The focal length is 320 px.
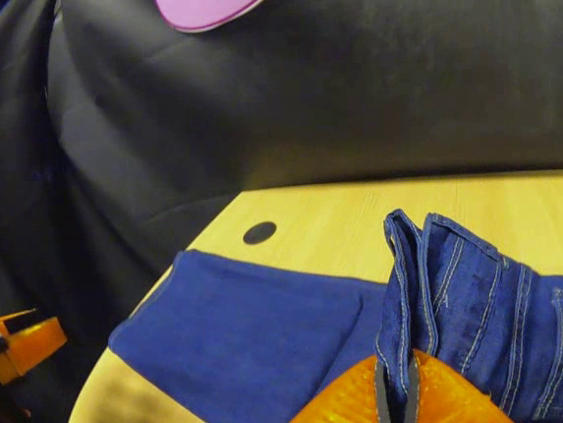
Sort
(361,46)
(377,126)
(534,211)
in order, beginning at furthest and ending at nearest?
(377,126) → (361,46) → (534,211)

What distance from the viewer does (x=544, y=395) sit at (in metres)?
0.110

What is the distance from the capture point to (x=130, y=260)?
941 millimetres

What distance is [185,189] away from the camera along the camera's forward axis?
664 mm

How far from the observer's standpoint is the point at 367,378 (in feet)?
0.354

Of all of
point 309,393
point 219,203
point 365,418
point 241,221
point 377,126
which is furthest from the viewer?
point 219,203

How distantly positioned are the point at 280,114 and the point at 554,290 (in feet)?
1.403

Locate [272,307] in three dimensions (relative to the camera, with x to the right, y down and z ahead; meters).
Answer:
(-0.014, 0.113, 0.322)

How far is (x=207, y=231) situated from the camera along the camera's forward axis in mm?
552

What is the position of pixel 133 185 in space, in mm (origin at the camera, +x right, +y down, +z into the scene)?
(-389, -74, 740)

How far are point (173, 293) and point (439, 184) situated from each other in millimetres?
417

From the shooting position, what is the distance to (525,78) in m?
0.258

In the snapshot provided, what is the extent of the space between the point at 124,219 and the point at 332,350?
82.1 centimetres

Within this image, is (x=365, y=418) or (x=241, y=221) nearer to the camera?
(x=365, y=418)

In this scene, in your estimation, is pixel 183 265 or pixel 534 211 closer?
pixel 534 211

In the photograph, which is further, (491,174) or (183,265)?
(183,265)

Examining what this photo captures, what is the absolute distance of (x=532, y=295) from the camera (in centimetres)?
17.3

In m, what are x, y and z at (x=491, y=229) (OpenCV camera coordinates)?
(0.232, 0.023, 0.294)

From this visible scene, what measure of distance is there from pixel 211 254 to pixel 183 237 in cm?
36.6

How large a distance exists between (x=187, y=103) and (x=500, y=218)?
527 mm

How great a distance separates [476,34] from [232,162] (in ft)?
1.463

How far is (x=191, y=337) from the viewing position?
1.070ft

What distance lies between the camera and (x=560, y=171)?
310 millimetres
